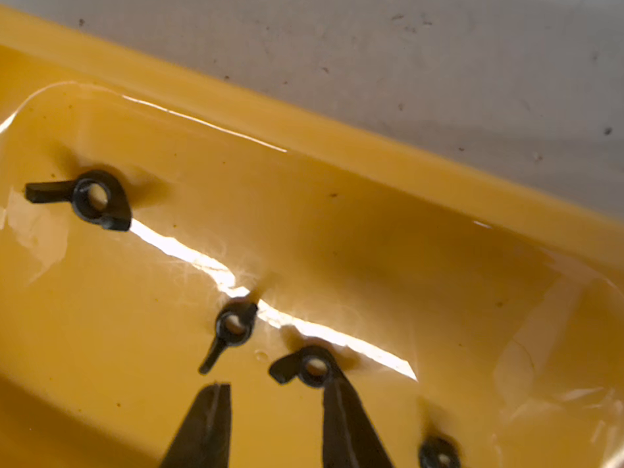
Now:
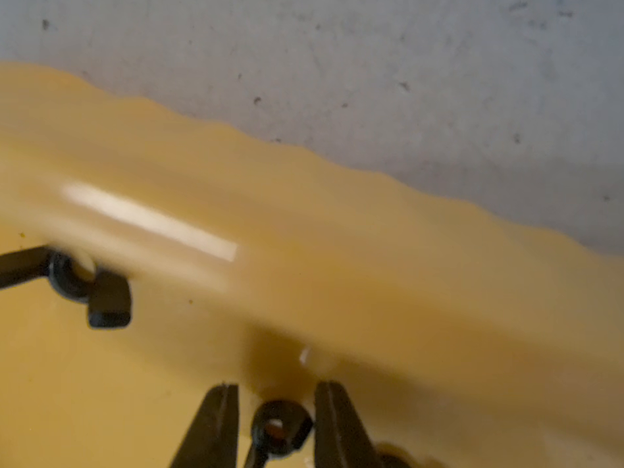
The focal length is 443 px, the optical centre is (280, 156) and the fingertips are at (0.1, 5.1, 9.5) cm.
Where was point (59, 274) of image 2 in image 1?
[79, 200]
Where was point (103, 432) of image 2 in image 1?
[103, 336]
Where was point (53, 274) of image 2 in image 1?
[75, 199]
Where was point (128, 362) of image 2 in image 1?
[126, 273]
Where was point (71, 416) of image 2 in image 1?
[80, 321]
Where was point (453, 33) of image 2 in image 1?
[356, 34]
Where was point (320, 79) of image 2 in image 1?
[269, 64]
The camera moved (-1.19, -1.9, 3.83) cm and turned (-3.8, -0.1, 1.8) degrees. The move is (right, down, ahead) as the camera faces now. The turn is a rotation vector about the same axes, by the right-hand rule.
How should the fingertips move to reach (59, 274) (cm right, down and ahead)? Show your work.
Same point in image 1: (79, 200)
Lens distortion: small
Without the rotation = (79, 200) rotated by (3.8, 0.1, -1.8) degrees = (82, 177)
Shift in y = 177 - 274 = -97 px
Pixels from centre = 177 - 156 = 21 px
Depth = (focal length * move down - pixels from centre * move ahead) / shift = (443 * (-1.9) - 21 * 3.83) / (-97) = (-841.7 - 80.43) / (-97) = -922.13 / (-97) = 9.5 cm
Right of the camera = (x - centre x) * depth / focal length = (59 - 280) * 9.5 / 443 = -4.7 cm
Down from the camera = (y - centre y) * depth / focal length = (274 - 156) * 9.5 / 443 = 2.5 cm
Offset = (right, down, depth) - fingertips = (-4.7, 2.5, 9.5) - (0.1, 5.1, 9.5) = (-4.8, -2.6, 0.0) cm
Between the fingers? no
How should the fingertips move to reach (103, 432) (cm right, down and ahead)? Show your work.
Same point in image 1: (103, 336)
Lens distortion: small
Without the rotation = (103, 336) rotated by (3.8, 0.1, -1.8) degrees = (113, 308)
Shift in y = 308 - 432 = -124 px
Pixels from centre = 308 - 156 = 152 px
Depth = (focal length * move down - pixels from centre * move ahead) / shift = (443 * (-1.9) - 152 * 3.83) / (-124) = (-841.7 - 582.16) / (-124) = -1423.86 / (-124) = 11.5 cm
Right of the camera ≈ -4.6 cm
Down from the camera ≈ 6.7 cm
Offset = (right, down, depth) - fingertips = (-4.6, 6.7, 11.5) - (0.1, 5.1, 9.5) = (-4.7, 1.6, 2.0) cm
Between the fingers? no
